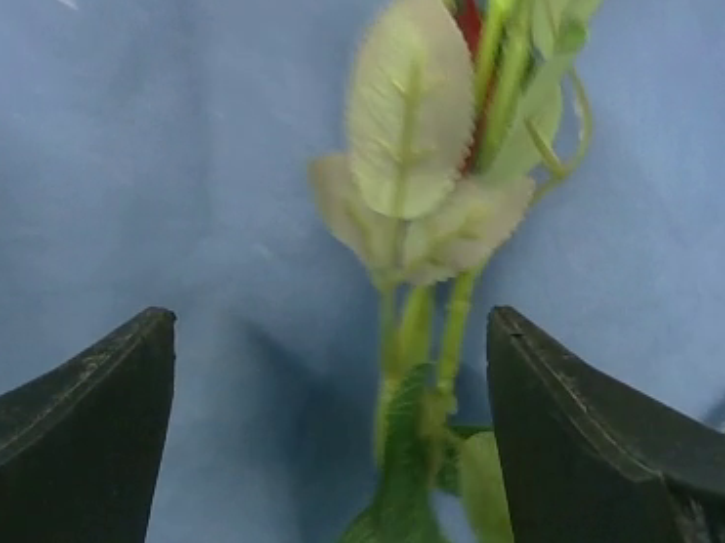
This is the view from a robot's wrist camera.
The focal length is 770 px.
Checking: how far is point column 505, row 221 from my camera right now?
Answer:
~0.144 meters
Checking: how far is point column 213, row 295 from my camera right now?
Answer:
~0.180 meters
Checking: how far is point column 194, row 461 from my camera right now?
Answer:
~0.188 meters
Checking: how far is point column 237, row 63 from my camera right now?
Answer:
~0.170 meters
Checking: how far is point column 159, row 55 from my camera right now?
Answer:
~0.170 meters
